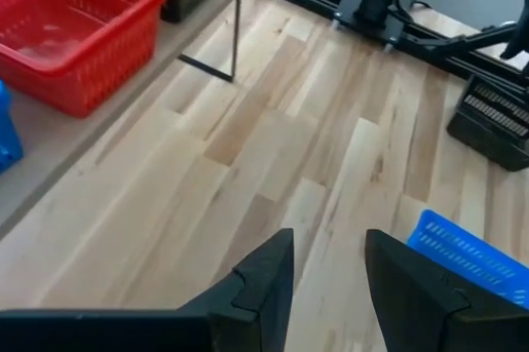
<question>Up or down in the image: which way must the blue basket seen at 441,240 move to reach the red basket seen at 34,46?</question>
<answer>Up.</answer>
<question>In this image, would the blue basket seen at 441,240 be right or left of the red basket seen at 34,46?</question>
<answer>Right.</answer>
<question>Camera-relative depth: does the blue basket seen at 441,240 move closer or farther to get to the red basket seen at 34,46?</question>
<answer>Closer.</answer>
